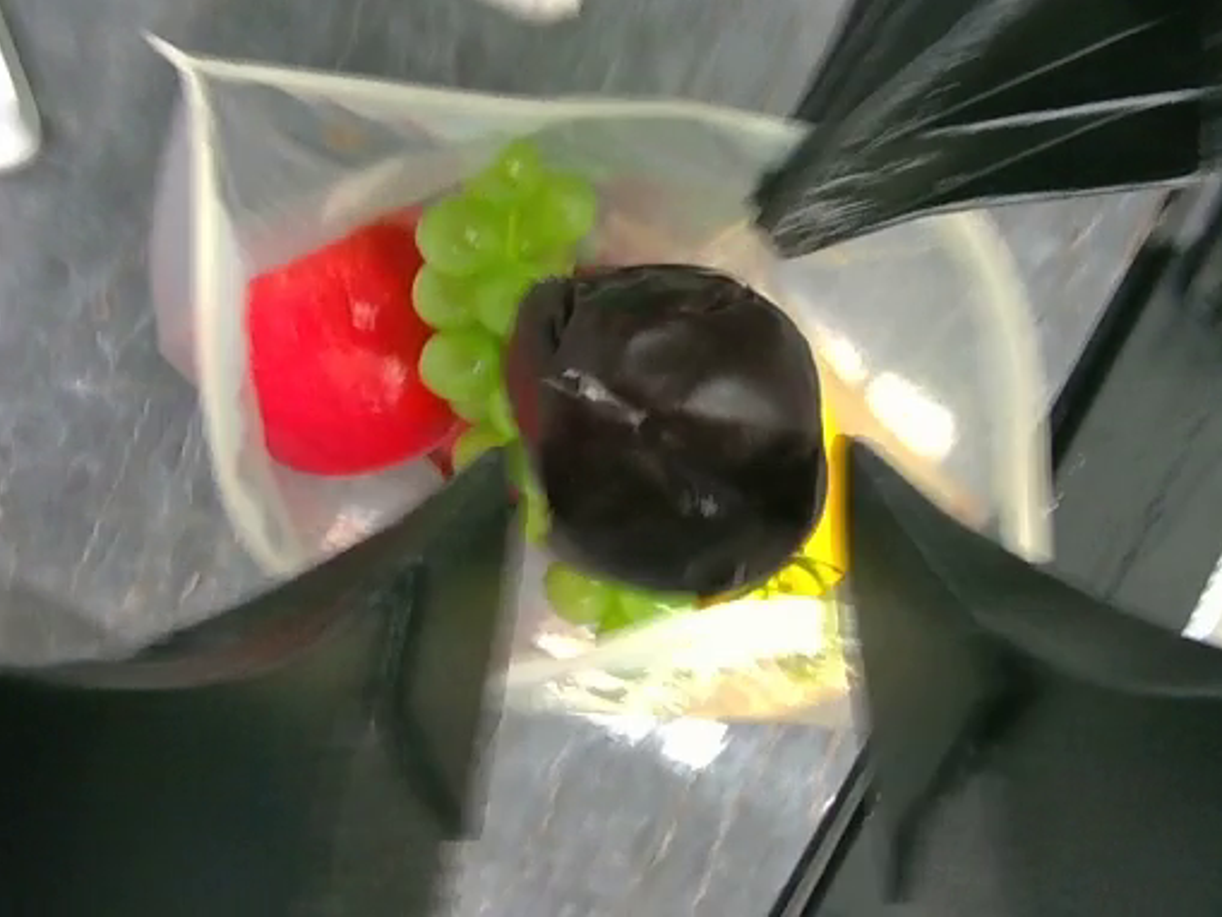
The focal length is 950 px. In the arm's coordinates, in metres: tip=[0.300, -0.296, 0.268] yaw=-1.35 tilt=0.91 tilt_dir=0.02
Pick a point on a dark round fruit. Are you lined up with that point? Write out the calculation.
Dark round fruit: pixel (668, 428)
Going straight down, the gripper lands at: (675, 461)
Offset right in the image ≈ -0.004 m
Offset up in the image ≈ 0.006 m
Image right, in the arm's axes = (cos(yaw), sin(yaw)) = (cos(-1.35), sin(-1.35)) = (0.219, -0.976)
Image up, in the arm's axes = (-sin(yaw), cos(yaw)) = (0.976, 0.219)
Move = offset right × image right + offset up × image up = -0.004 × (0.219, -0.976) + 0.006 × (0.976, 0.219) = (0.005, 0.005) m
Target = tip + move = (0.300, -0.296) + (0.005, 0.005) = (0.305, -0.291) m
Distance to move = √(0.005² + 0.005²) = 0.007 m
Lined up (within 0.02 m)? 0.007 < 0.02, so yes
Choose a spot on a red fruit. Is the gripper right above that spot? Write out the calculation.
Red fruit: pixel (337, 354)
Going straight down, the gripper lands at: (675, 461)
Offset right in the image ≈ -0.063 m
Offset up in the image ≈ 0.017 m
Image right, in the arm's axes = (cos(yaw), sin(yaw)) = (cos(-1.35), sin(-1.35)) = (0.219, -0.976)
Image up, in the arm's axes = (-sin(yaw), cos(yaw)) = (0.976, 0.219)
Move = offset right × image right + offset up × image up = -0.063 × (0.219, -0.976) + 0.017 × (0.976, 0.219) = (0.003, 0.065) m
Target = tip + move = (0.300, -0.296) + (0.003, 0.065) = (0.303, -0.231) m
Distance to move = √(0.003² + 0.065²) = 0.065 m
Lined up (within 0.02 m)? 0.065 ≥ 0.02, so no
